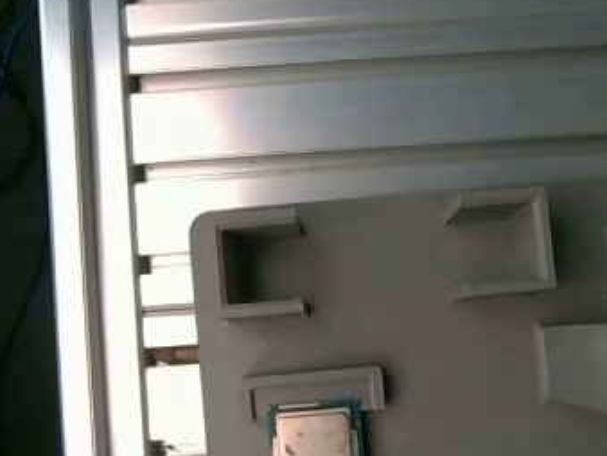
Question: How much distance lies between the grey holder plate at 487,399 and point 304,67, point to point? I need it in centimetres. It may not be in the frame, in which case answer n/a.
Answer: 16.5

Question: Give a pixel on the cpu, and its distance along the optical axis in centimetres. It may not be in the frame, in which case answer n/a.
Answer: 311,447, 27.8 cm

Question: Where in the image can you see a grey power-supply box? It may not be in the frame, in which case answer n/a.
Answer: n/a

